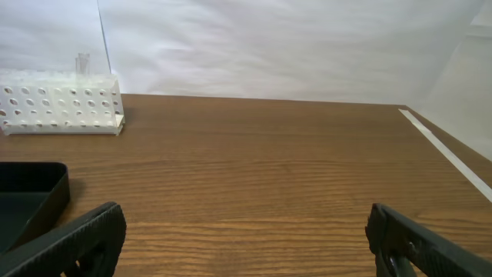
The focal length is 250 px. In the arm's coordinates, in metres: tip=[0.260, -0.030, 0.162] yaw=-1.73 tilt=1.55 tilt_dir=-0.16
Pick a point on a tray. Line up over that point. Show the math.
Tray: at (34, 191)
Going straight down, the gripper lands: below the image
Gap right in the image ≈ -0.258 m
Gap up in the image ≈ 0.167 m
Image right, in the arm's axes = (cos(yaw), sin(yaw)) = (cos(-1.73), sin(-1.73)) = (-0.159, -0.987)
Image up, in the arm's axes = (-sin(yaw), cos(yaw)) = (0.987, -0.159)
Move = gap right × image right + gap up × image up = -0.258 × (-0.159, -0.987) + 0.167 × (0.987, -0.159) = (0.206, 0.228) m
Target = tip + move = (0.260, -0.030) + (0.206, 0.228) = (0.466, 0.198) m
Length of the move = √(0.206² + 0.228²) = 0.307 m
Lined up to begin with (within 0.02 m)? 0.307 ≥ 0.02, so no
